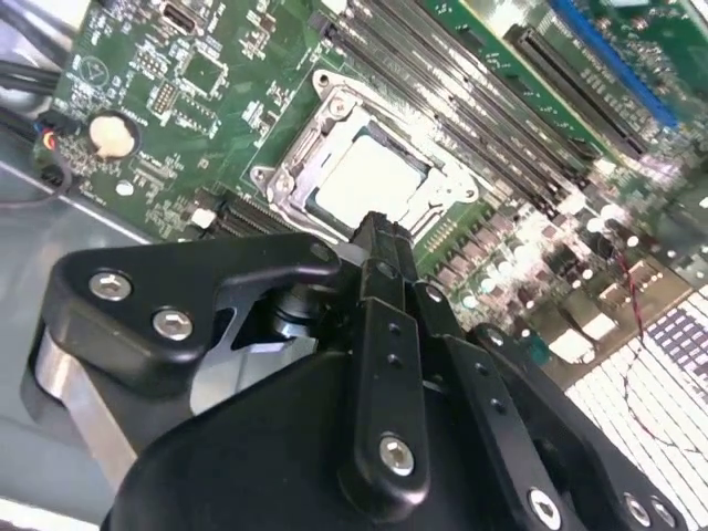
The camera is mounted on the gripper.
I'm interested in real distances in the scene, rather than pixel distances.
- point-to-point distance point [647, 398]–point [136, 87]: 0.290 m.
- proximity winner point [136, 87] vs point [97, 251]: Point [97, 251].
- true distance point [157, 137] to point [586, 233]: 0.233 m.
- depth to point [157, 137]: 0.211 m.
